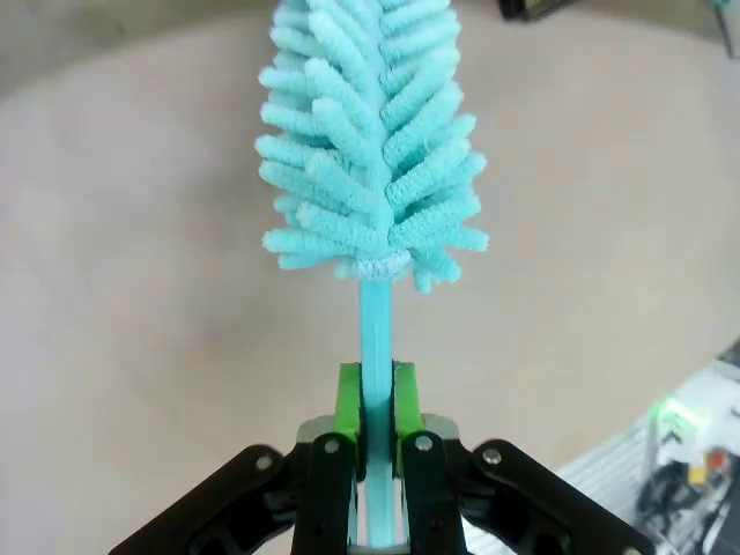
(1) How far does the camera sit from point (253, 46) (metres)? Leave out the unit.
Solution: 0.222
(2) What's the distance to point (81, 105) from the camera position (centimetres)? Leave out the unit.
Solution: 19.8
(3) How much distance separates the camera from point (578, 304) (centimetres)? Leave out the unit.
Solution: 32.8
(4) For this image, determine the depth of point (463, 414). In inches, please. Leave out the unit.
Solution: 12.4
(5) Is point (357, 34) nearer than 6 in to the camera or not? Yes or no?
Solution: Yes.
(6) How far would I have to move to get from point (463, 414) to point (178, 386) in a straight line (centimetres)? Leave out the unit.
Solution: 21.1
